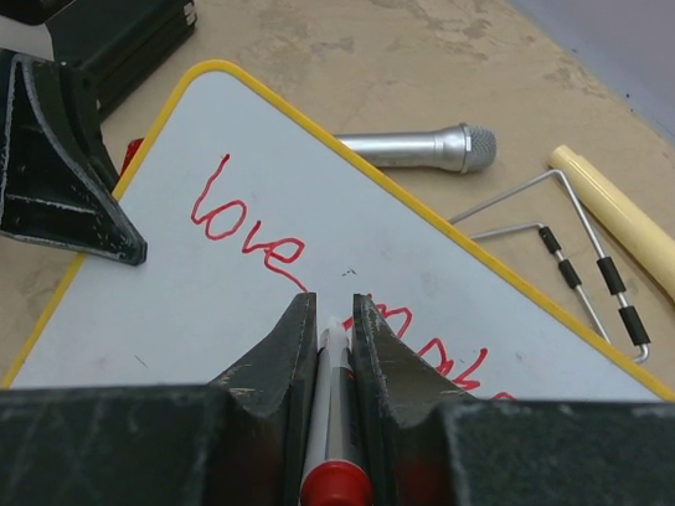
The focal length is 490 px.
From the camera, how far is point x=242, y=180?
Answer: ~262 millimeters
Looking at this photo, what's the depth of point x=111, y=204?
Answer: ~271 millimeters
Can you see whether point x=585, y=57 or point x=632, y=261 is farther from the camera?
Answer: Point x=585, y=57
